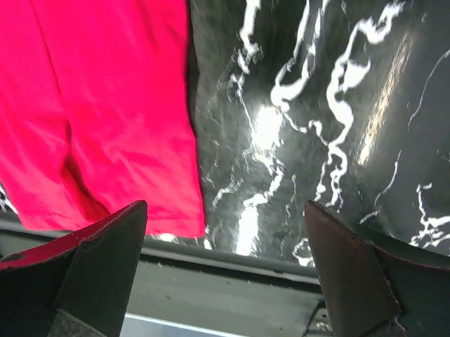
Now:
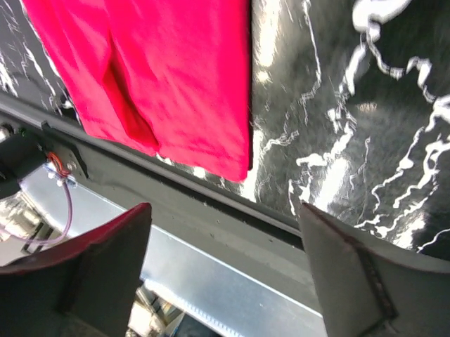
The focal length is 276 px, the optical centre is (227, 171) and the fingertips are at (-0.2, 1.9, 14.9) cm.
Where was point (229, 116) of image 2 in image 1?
[183, 181]
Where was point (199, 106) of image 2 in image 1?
[154, 179]
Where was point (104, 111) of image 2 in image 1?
[53, 202]
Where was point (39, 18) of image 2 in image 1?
out of view
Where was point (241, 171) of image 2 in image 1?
[199, 226]
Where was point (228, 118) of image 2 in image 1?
[182, 183]
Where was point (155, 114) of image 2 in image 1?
[111, 195]
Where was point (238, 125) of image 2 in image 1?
[192, 186]
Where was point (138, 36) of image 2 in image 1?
[96, 132]
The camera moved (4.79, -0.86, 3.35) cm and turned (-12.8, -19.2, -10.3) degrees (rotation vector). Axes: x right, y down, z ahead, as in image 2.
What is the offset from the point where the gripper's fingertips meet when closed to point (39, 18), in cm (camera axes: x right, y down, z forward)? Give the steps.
Match in image 1: out of view, so can't triangulate
Estimated depth ≈ 23.8 cm
Right of the camera ≈ -16.5 cm
Down from the camera ≈ -13.4 cm
From the fingertips = (right, down, depth) - fingertips = (-16.5, -13.4, 23.8) - (-0.2, 1.9, 14.9) = (-16.3, -15.3, 8.9) cm
If I closed now, would that point be between the fingertips? no
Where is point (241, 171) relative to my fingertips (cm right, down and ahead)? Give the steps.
Match in image 1: (199, 226)
Lens distortion: small
Without the rotation = (199, 226) rotated by (12.8, 19.2, 10.3) degrees = (288, 166)
Shift in x = 288 - 241 = 47 px
Pixels from centre = 288 - 227 = 61 px
Depth = (focal length * move right - pixels from centre * move ahead) / shift = (276 * 4.79 - 61 * 3.35) / 47 = (1322.04 - 204.35) / 47 = 1117.69 / 47 = 23.8 cm
Right of the camera = (x - centre x) * depth / focal length = (241 - 227) * 23.8 / 276 = 1.2 cm
Down from the camera = (y - centre y) * depth / focal length = (171 - 171) * 23.8 / 276 = 0.0 cm
From the fingertips = (right, down, depth) - fingertips = (1.2, 0.0, 23.8) - (-0.2, 1.9, 14.9) = (1.4, -1.9, 8.9) cm
If I closed now, would that point be between the fingertips? no
